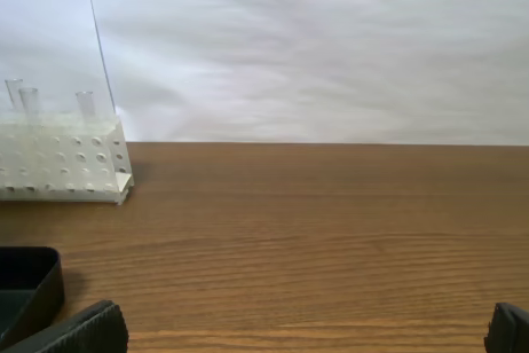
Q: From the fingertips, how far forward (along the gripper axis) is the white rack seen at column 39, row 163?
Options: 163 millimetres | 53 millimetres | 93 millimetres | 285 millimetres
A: 285 millimetres
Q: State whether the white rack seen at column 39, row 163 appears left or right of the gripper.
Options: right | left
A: left
